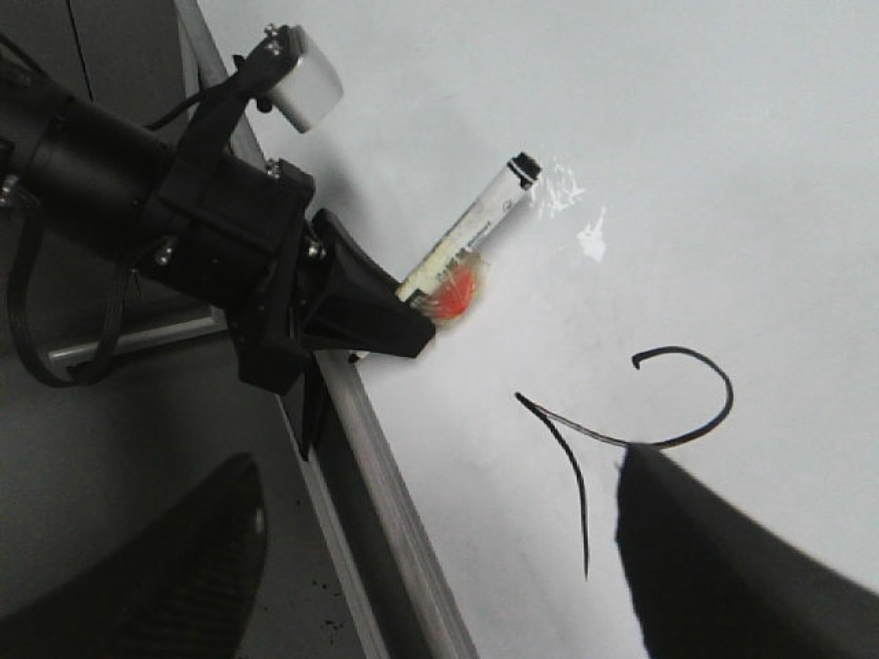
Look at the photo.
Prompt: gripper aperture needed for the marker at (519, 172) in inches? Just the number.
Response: 0.6

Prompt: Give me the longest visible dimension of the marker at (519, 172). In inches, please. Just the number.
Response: 3.6

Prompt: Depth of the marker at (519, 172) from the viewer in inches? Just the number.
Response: 12.4

